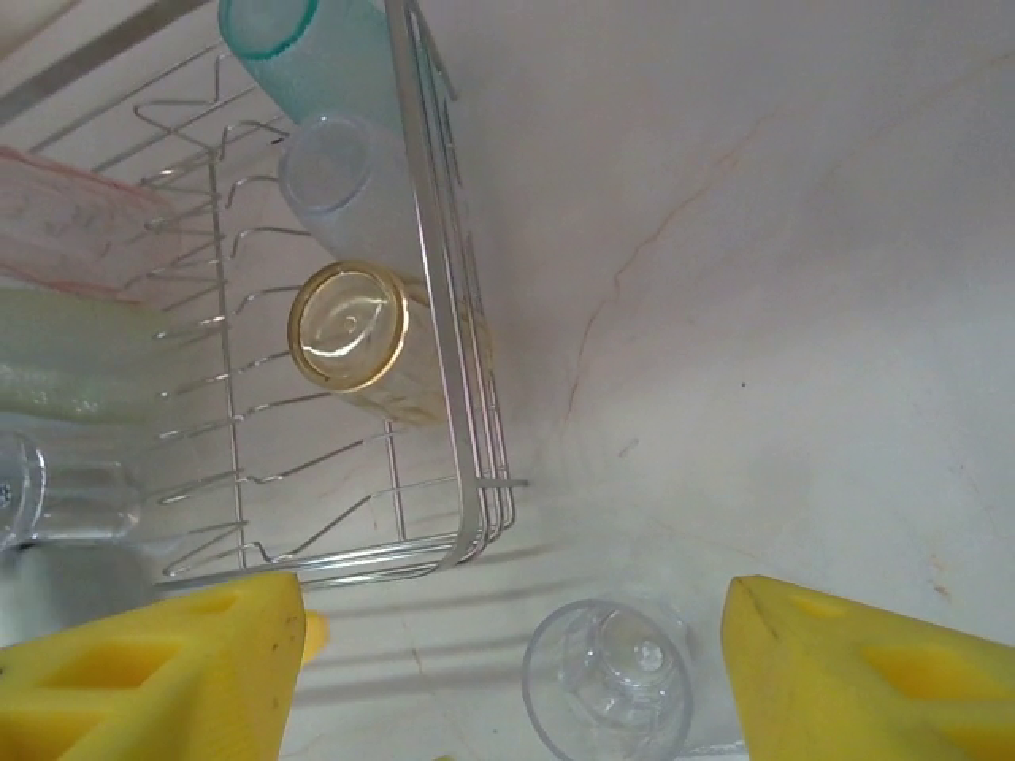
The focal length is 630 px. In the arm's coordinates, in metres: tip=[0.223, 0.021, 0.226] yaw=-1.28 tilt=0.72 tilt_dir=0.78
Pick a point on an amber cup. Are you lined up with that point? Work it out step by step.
Amber cup: pixel (352, 328)
Where the gripper would land, going straight down: (685, 518)
Offset right in the picture: about -0.116 m
Offset up in the picture: about 0.077 m
Picture right, in the arm's axes = (cos(yaw), sin(yaw)) = (cos(-1.28), sin(-1.28)) = (0.287, -0.958)
Picture up, in the arm's axes = (-sin(yaw), cos(yaw)) = (0.958, 0.287)
Move = offset right * picture right + offset up * picture up = -0.116 * (0.287, -0.958) + 0.077 * (0.958, 0.287) = (0.040, 0.133) m
Goal = tip + move = (0.223, 0.021) + (0.040, 0.133) = (0.263, 0.154) m
Length of the move = sqrt(0.040^2 + 0.133^2) = 0.139 m
Lined up (within 0.02 m)? 0.139 >= 0.02, so no
